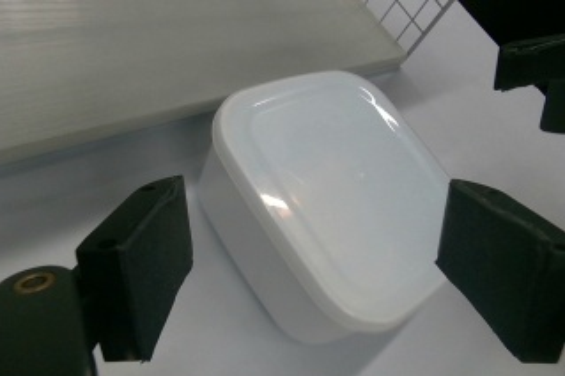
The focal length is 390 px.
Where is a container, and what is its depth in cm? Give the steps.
Location: (323, 204)
Edges: (253, 87), (406, 318)
Size in the image = √((406 − 253)² + (318 − 87)²) = 277 px
Real size ≈ 12.6 cm
Depth = focal length × real size ÷ size in the image = 390 × 12.6 ÷ 277 = 17.7 cm
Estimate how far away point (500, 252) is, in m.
0.086
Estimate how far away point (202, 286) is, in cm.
19.5
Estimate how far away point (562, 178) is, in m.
0.410
